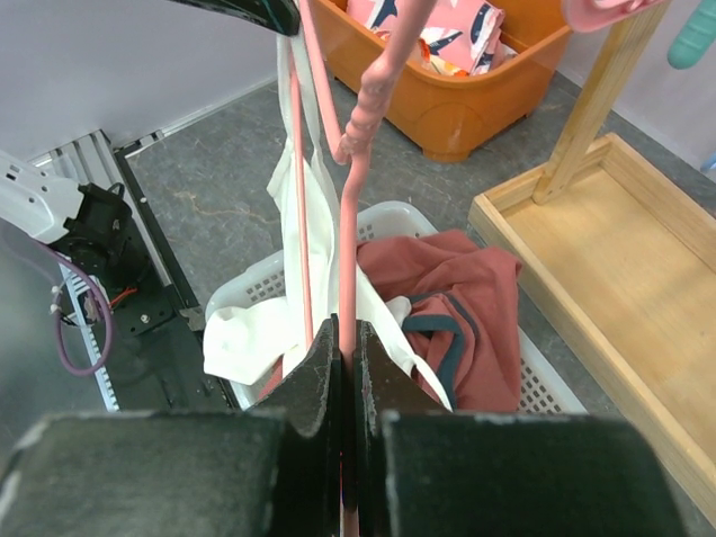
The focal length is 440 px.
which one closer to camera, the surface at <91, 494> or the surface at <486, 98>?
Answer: surface at <91, 494>
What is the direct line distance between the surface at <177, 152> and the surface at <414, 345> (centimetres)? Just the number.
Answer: 54.8
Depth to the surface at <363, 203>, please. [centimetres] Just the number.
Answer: 64.9
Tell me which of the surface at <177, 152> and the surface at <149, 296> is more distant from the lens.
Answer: surface at <177, 152>
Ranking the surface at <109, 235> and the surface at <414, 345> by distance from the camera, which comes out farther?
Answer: surface at <109, 235>
